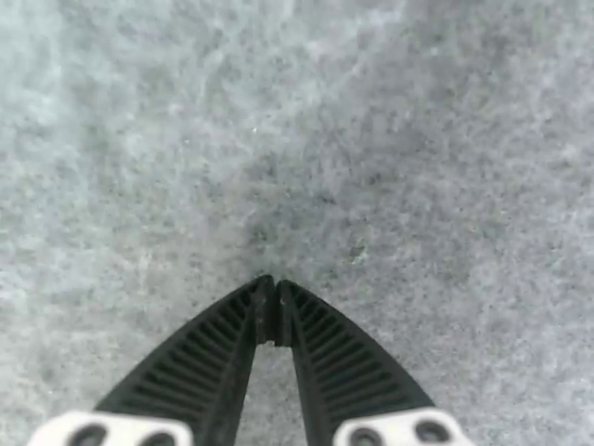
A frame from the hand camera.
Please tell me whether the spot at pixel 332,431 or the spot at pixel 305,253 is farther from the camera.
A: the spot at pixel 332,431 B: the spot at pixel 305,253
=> B: the spot at pixel 305,253
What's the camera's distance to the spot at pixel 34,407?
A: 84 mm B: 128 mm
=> B: 128 mm
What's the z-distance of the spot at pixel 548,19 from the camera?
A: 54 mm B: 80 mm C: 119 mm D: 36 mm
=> C: 119 mm
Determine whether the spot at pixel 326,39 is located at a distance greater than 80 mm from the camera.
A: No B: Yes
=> B: Yes
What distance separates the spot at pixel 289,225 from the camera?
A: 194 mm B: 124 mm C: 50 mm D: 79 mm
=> B: 124 mm
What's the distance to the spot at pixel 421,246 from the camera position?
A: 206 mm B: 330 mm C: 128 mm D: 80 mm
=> C: 128 mm
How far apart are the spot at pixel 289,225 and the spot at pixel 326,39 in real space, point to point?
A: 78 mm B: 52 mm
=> B: 52 mm
